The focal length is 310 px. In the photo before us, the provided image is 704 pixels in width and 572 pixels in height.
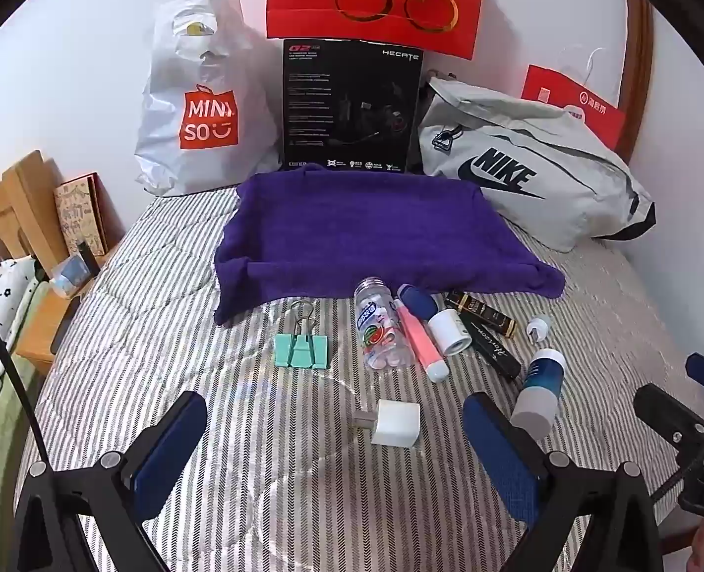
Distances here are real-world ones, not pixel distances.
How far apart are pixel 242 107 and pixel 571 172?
0.46 m

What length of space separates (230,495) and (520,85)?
750mm

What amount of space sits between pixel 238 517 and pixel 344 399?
11.7 cm

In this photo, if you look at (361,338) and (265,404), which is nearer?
(265,404)

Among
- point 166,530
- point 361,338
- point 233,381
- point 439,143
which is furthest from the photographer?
point 439,143

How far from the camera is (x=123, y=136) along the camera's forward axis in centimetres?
46.4

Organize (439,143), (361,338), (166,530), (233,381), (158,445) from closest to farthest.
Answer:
(158,445), (166,530), (233,381), (361,338), (439,143)

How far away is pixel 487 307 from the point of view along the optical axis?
0.28 m

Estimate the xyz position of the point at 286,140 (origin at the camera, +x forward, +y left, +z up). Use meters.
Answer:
(0.447, 0.103, 0.238)

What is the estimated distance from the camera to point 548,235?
0.39 meters

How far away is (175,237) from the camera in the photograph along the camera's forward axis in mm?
351

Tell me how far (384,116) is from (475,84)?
215mm

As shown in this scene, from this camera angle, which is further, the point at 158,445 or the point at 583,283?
the point at 583,283

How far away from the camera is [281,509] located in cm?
15.2

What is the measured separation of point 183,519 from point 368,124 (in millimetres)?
530

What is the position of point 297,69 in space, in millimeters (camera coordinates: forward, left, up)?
(364, 75, 324)

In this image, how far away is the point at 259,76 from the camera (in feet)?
1.16

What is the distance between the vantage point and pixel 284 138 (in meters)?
0.45

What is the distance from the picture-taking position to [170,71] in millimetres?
274

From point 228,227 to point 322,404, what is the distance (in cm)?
20.9

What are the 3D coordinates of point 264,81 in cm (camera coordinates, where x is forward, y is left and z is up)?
(38.7, 13.2, 32.5)

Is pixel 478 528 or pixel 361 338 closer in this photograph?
pixel 478 528

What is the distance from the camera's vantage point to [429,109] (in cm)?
42.0
